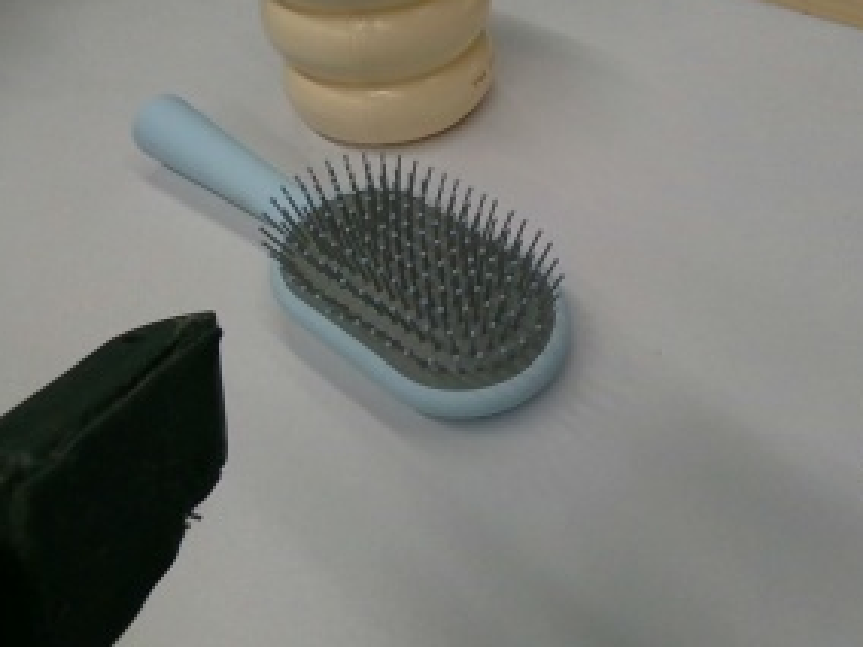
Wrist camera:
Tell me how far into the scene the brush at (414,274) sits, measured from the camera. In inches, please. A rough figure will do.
9 inches
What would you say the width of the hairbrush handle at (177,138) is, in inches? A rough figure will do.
1 inch
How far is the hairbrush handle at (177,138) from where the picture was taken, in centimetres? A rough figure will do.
28 centimetres
